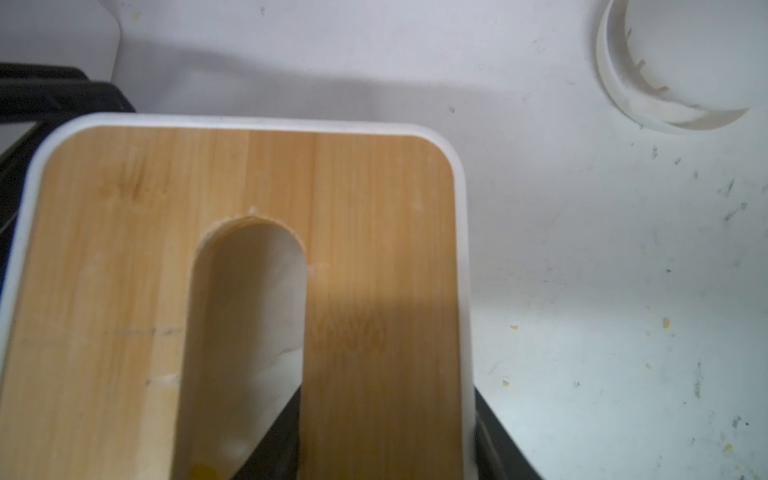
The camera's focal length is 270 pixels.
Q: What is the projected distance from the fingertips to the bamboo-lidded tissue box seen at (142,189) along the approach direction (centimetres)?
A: Approximately 1.3 cm
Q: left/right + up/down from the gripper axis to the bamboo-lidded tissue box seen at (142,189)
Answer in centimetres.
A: Left by 7.2 cm, up by 6.5 cm
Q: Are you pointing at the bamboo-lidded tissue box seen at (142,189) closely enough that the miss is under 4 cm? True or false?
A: False
